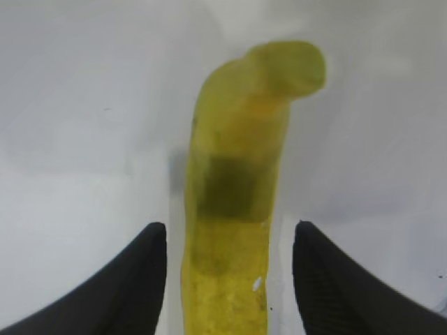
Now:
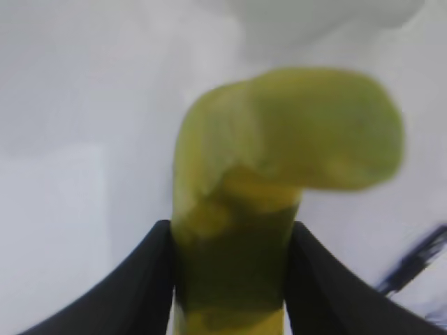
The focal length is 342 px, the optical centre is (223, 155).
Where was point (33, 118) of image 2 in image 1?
[85, 69]
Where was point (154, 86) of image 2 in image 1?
[223, 23]
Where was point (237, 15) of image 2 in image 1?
out of view
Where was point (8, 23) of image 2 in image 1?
out of view
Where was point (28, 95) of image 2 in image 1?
[78, 41]
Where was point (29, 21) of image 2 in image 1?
out of view
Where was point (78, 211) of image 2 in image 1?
[142, 177]
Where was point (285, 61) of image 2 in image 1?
out of view
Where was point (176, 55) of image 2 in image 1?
out of view
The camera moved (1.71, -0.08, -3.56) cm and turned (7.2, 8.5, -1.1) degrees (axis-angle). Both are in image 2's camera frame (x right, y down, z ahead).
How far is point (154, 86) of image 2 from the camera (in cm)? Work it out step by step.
Match in image 1: (223, 23)
Lens distortion: small
Without the rotation = (223, 23) rotated by (-7.2, -8.5, 1.1) degrees = (175, 69)
Parallax in x = 175 - 154 = 21 px
Pixels from centre = 175 - 223 = -48 px
Depth = (focal length * move right - pixels from centre * move ahead) / parallax = (342 * 1.71 - (-48) * (-3.56)) / 21 = (584.82 - 170.88) / 21 = 413.94 / 21 = 19.7 cm
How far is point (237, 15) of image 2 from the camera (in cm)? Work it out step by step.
Match in image 1: out of view, so can't triangulate
Depth by eye ~ 20.7 cm
